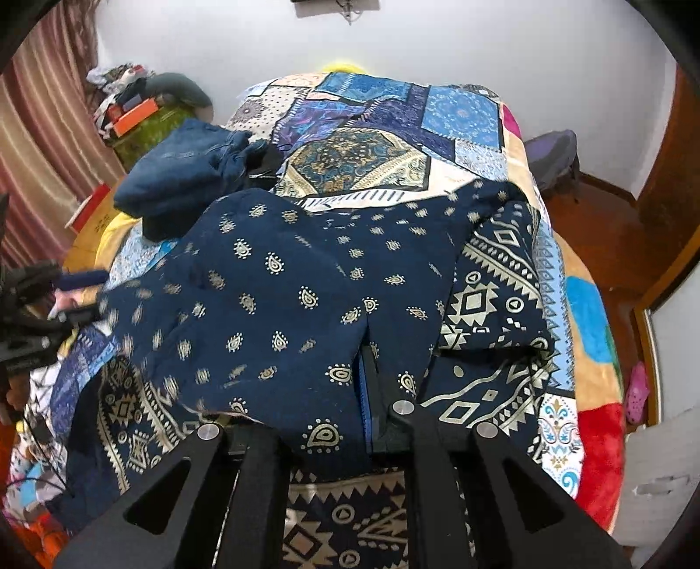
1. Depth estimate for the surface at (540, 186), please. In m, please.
1.00 m
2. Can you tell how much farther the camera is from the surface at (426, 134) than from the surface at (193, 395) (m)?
0.39 m
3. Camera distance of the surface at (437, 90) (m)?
0.52 m
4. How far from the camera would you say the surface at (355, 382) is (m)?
0.10 m
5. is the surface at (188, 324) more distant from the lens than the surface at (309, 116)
No
